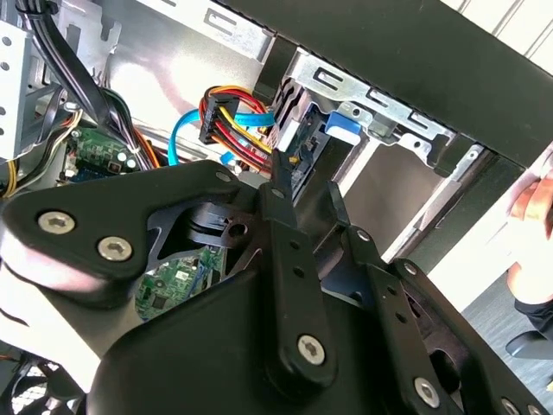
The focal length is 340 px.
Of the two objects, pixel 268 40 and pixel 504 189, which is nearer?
pixel 268 40

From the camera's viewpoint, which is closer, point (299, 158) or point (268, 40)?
point (268, 40)

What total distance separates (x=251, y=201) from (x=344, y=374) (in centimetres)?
6.3

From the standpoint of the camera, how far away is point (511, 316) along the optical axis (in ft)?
5.916

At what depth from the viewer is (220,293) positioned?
76 millimetres

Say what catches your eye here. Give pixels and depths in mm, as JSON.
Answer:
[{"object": "disk", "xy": [298, 130], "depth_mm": 175}]

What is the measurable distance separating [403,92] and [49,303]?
0.138 meters

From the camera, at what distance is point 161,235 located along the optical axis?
9.7 cm

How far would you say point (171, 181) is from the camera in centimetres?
9.7

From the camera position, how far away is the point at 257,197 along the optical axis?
0.116 metres

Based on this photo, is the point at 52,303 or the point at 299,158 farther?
the point at 299,158

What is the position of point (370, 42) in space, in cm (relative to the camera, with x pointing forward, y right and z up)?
(12.9, 3.6, 6.2)

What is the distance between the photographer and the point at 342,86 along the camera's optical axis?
0.141 m

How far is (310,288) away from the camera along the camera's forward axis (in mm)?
80

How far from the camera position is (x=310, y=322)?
7.0cm

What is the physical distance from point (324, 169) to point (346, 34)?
0.070 metres

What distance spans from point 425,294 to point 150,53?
0.928ft

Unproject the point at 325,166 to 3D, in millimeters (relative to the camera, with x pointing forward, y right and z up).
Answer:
(180, 26, 21)
